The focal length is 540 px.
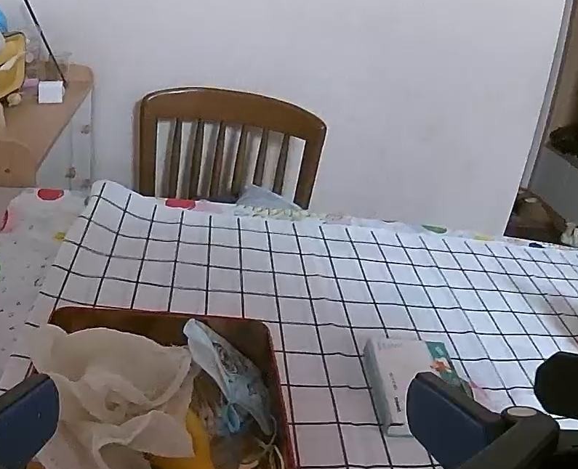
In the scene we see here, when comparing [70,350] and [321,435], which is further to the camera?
[321,435]

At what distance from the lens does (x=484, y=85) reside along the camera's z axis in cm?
146.0

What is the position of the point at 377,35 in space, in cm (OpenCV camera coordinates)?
(23.9, -52.0, 134.7)

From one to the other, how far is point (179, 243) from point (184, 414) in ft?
1.131

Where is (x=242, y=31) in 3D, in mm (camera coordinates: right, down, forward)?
(-108, -507, 1288)

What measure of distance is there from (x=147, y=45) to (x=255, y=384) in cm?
107.8

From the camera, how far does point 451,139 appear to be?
1524mm

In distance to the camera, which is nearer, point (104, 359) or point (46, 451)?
point (46, 451)

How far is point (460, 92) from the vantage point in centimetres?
146.0

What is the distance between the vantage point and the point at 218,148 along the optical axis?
4.458ft

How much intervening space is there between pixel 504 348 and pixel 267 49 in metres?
0.993

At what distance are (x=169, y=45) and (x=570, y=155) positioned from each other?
8.558 feet

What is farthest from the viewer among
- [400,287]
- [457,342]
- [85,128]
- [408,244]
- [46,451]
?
[85,128]

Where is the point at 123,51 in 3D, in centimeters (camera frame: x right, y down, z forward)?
(-40.4, -45.9, 125.6)

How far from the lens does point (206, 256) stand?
651 mm

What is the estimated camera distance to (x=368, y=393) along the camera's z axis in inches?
18.93

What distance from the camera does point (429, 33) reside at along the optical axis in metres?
1.365

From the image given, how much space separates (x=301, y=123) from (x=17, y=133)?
0.651m

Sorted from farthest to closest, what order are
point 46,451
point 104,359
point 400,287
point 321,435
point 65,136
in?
1. point 65,136
2. point 400,287
3. point 321,435
4. point 104,359
5. point 46,451

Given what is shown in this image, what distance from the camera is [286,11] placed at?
1281 mm

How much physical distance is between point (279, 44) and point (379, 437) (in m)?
1.101

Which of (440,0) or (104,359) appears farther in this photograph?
(440,0)

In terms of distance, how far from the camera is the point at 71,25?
47.05 inches
